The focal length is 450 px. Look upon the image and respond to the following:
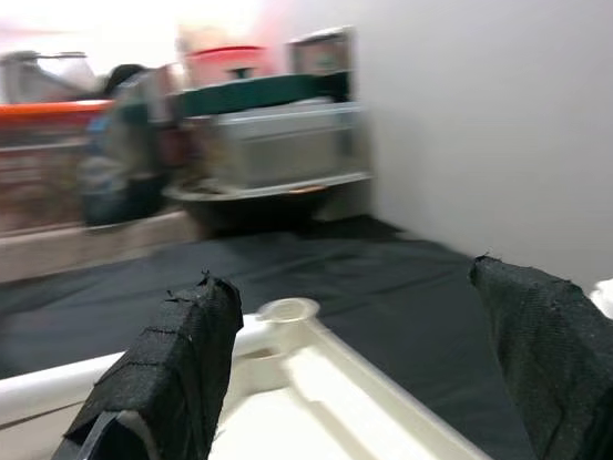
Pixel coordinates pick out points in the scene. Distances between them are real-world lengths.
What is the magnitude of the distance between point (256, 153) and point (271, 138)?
0.038 m

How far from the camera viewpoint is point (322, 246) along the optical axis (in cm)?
79.3

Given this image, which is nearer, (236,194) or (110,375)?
(110,375)

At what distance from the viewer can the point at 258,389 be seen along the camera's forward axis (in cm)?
41.6

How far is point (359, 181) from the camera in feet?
3.043

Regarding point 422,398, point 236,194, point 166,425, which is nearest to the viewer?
point 166,425

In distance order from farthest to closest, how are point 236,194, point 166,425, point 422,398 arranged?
1. point 236,194
2. point 422,398
3. point 166,425

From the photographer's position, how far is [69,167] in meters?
0.995

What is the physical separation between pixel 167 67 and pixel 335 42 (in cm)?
42.7

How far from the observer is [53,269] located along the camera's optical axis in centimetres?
100.7

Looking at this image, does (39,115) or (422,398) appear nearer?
(422,398)

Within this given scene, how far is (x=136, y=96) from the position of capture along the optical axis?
103.3cm

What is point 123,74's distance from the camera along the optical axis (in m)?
1.115

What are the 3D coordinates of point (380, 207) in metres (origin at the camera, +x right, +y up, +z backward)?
(0.147, 0.044, -0.893)

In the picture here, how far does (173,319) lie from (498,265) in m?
0.070

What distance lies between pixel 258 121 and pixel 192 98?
0.145 metres

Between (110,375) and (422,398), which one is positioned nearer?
(110,375)

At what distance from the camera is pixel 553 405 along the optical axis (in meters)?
0.071

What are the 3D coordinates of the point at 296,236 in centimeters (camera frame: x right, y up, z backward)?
(-1.8, -1.2, -84.6)

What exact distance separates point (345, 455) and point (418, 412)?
0.064 meters

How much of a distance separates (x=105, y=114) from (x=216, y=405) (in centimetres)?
103.9

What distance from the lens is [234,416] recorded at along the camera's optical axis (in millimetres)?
390

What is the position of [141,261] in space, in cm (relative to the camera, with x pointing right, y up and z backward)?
(-29.4, -5.5, -81.9)
